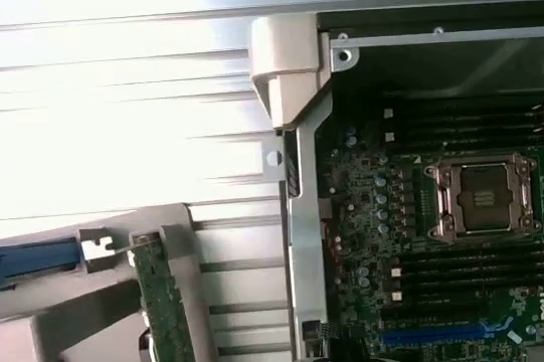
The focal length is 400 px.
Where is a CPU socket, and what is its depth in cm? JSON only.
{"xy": [484, 194], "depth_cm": 35.4}
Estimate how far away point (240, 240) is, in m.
0.371
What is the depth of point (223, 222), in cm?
37.1
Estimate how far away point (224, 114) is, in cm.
37.1
